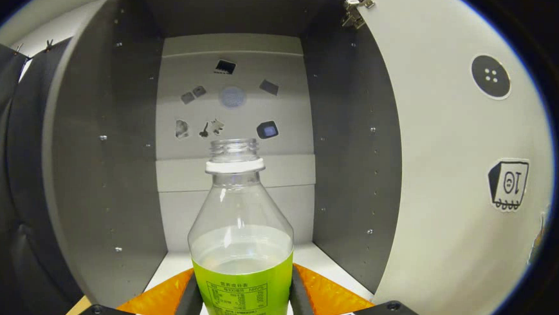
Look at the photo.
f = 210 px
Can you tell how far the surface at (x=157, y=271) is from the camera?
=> 0.277 metres or so.
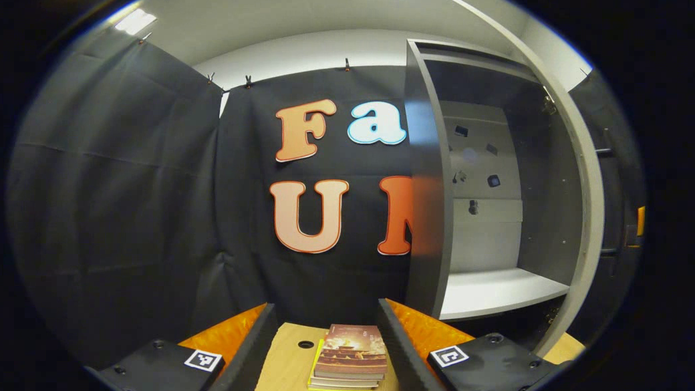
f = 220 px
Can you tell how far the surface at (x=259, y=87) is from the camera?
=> 0.909 metres or so.
